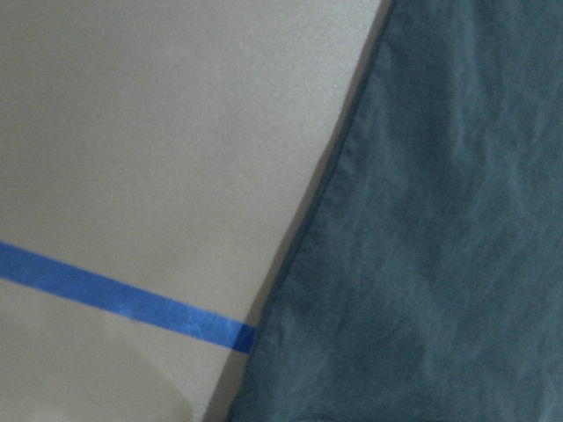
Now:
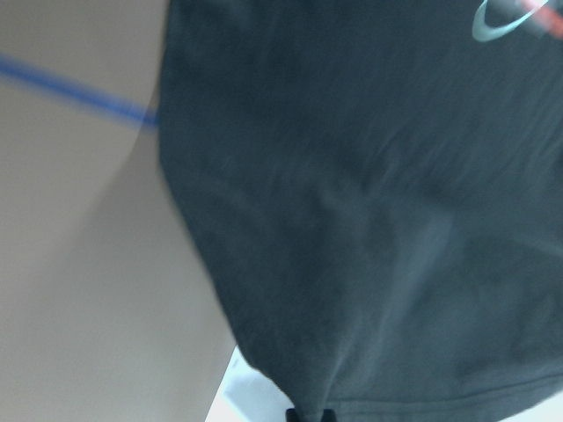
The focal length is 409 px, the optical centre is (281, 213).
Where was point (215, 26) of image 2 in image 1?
[356, 232]
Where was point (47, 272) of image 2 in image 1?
out of view
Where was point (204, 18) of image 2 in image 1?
[339, 219]
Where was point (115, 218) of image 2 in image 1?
out of view
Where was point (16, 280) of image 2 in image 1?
out of view
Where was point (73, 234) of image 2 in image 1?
out of view
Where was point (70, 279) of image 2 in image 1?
out of view
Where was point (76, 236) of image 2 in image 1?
out of view
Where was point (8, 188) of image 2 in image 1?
out of view
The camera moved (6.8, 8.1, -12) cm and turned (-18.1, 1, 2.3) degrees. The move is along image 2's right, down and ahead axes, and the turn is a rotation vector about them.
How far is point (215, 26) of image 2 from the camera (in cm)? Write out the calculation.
Match in image 1: (356, 232)
Lens distortion: small
With the camera's turn undone = (356, 232) rotated by (18.1, -1, -2.3) degrees = (349, 97)
Parallax in x = 349 − 215 = 134 px
Pixels from centre = 349 − 281 = 68 px
Depth = (focal length × move right − pixels from centre × move ahead) ÷ parallax = (409 × 6.8 − 68 × (-12)) ÷ 134 = (2781.2 − (-816)) ÷ 134 = 3597.2 ÷ 134 = 26.8 cm
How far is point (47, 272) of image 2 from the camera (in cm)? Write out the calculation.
Match in image 1: out of view, so can't triangulate
Depth by eye ≈ 29.3 cm
